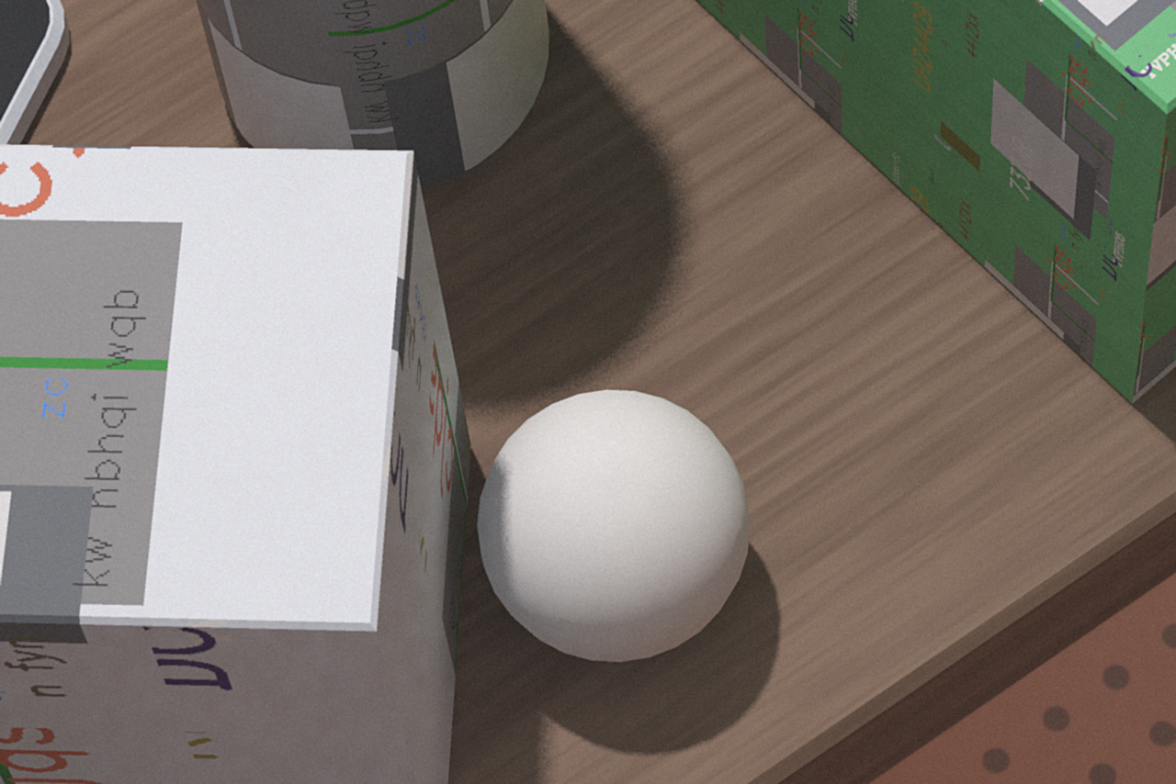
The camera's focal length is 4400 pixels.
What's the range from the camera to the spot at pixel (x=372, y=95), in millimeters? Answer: 659 mm
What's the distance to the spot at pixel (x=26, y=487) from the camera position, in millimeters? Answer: 570 mm
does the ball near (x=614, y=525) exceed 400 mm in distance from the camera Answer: Yep
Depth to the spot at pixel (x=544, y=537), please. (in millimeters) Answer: 627 mm
